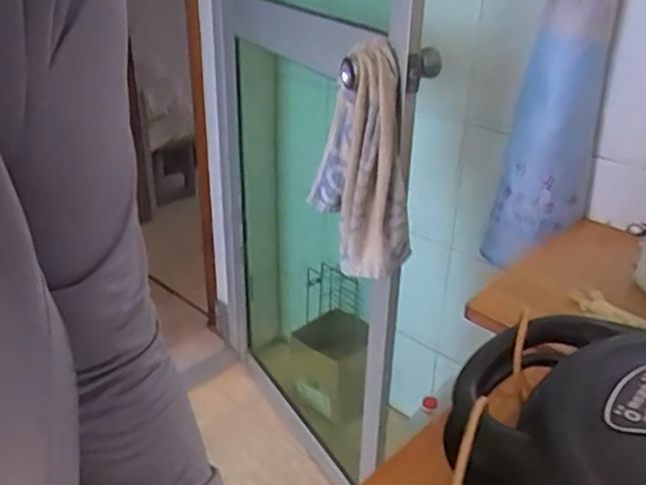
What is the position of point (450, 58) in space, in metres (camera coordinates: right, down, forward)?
(0.241, -0.349, 1.199)

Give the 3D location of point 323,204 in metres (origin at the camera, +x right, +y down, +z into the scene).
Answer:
(0.001, -0.062, 1.036)

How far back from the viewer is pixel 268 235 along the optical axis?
167.9cm

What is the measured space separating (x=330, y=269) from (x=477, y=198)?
458mm

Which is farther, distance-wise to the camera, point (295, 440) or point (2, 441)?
point (295, 440)

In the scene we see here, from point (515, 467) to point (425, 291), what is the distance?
3.068 feet

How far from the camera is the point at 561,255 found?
1.20m

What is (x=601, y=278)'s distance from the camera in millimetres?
1126

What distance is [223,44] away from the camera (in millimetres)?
1453

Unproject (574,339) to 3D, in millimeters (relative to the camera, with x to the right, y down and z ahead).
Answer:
(283, 109, 712)

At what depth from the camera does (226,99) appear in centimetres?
153.5

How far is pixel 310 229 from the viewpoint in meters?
1.56

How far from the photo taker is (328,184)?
1014mm

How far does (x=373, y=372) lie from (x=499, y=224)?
14.11 inches

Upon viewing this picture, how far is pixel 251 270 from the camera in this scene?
1687mm

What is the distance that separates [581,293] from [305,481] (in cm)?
94.9

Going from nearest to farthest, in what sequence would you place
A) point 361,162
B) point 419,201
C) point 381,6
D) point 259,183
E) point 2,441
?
point 2,441 → point 361,162 → point 381,6 → point 419,201 → point 259,183

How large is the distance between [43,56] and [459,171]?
3.579 ft

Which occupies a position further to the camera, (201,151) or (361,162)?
(201,151)

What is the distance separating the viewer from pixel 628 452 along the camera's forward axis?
0.54 metres

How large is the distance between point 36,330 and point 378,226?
793 mm

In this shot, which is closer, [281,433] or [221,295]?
[281,433]

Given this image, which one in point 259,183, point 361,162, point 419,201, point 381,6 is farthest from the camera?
point 259,183
